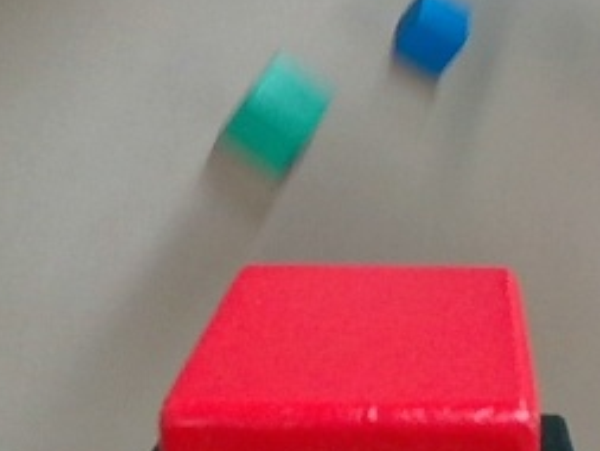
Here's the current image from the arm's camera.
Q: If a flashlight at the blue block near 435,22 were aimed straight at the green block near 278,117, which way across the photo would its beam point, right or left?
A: Left.
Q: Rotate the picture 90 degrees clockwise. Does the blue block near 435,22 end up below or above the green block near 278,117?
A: Below.
